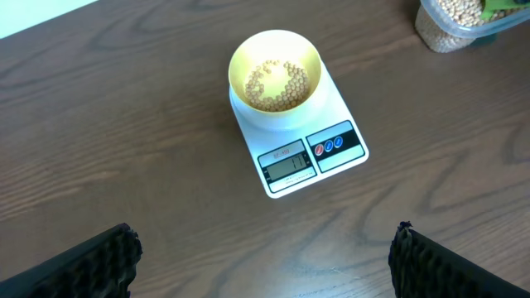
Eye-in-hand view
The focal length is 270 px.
Q: Is the pale yellow bowl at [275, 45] sitting left or right of the fingertips?
A: Right
Q: How deep is the pale yellow bowl relative to the fingertips, in the gripper's pointing direction?
A: Roughly 32.5 centimeters
Q: Relative to where the hand is now, is the white scale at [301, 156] left or right?
A: Right
Q: Report the pale yellow bowl's offset above or below the gripper's aim line in the gripper frame.
A: Up by 3.8 centimeters
Q: Forward distance along the gripper's pointing direction, fingertips to the white scale?
A: Roughly 25.9 centimeters
